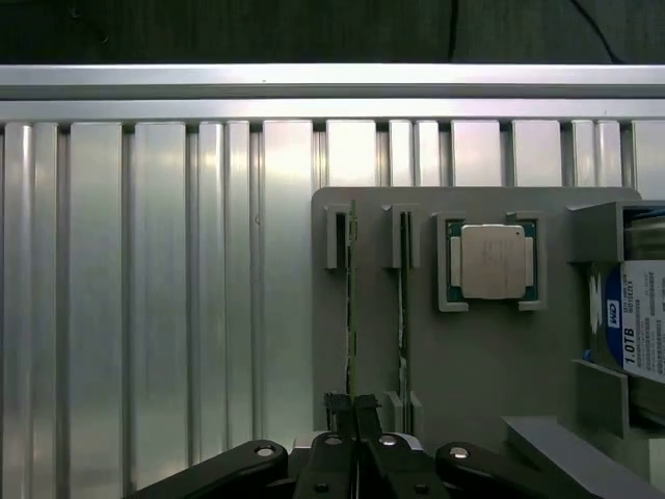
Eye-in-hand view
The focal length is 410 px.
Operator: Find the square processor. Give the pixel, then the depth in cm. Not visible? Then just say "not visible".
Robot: (494, 261), 23.4 cm
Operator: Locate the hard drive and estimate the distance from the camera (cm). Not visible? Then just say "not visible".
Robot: (639, 323), 20.6 cm
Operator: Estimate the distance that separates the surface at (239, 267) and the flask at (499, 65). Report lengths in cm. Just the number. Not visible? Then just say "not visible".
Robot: not visible
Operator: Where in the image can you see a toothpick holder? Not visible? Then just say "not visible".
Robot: not visible
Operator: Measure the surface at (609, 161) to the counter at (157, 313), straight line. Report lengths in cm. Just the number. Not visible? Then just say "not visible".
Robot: 30.3
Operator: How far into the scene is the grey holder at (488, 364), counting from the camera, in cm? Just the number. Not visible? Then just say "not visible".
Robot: 24.6
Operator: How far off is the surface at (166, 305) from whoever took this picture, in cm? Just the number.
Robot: 25.0
